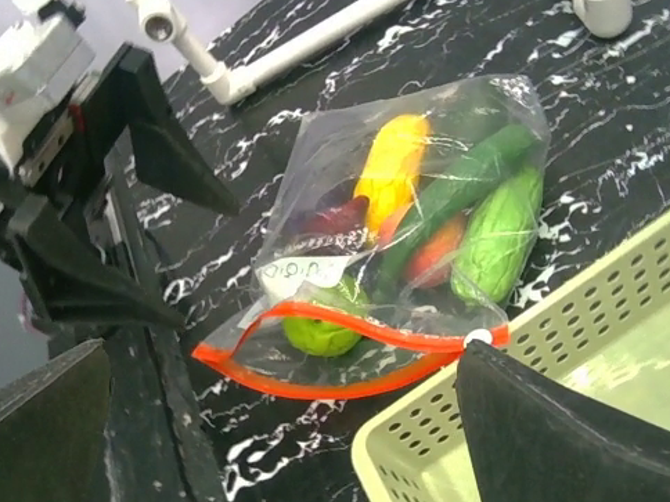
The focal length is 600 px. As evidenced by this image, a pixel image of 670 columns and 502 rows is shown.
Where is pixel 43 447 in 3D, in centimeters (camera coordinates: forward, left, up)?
(10.2, 5.2, -3.5)

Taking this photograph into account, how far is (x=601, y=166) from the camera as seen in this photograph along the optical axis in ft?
1.52

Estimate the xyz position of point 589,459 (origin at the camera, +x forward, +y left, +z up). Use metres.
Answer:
(0.085, -0.035, -0.029)

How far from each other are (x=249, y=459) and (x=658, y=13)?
0.49 meters

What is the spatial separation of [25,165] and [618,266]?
12.46 inches

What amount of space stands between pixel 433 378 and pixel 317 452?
0.14 metres

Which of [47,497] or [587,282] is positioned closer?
[47,497]

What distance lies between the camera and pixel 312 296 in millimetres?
380

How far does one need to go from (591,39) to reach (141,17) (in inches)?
16.56

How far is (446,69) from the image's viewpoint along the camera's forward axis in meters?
0.60

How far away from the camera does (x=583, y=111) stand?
0.50m

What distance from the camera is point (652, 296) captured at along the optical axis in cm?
37.3

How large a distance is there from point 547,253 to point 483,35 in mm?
259

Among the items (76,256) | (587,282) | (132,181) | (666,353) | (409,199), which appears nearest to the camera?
(76,256)

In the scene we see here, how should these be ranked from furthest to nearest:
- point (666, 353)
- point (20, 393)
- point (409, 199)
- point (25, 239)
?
point (409, 199)
point (666, 353)
point (25, 239)
point (20, 393)

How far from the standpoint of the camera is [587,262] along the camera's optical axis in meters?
0.43

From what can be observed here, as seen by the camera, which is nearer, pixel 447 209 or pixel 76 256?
pixel 76 256

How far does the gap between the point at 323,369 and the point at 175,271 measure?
24.6 centimetres

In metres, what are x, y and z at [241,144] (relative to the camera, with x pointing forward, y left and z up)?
(0.685, 0.108, 0.121)

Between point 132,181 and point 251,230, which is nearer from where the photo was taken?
point 251,230

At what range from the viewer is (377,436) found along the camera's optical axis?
0.35 meters

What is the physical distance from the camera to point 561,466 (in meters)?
0.09

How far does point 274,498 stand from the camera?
0.44m
